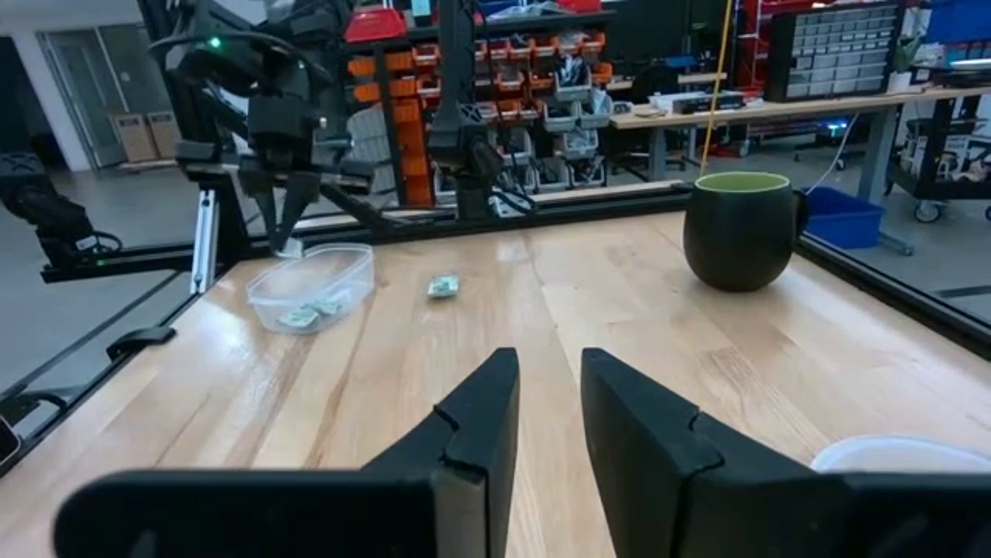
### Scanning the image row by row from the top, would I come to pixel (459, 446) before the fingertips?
no

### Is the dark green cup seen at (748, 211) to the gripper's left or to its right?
right

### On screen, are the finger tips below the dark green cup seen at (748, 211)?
yes

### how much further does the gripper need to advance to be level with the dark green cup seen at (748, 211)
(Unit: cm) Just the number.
35.4

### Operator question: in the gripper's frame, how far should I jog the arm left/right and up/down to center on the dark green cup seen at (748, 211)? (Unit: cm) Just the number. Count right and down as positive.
[21.7, 4.4]

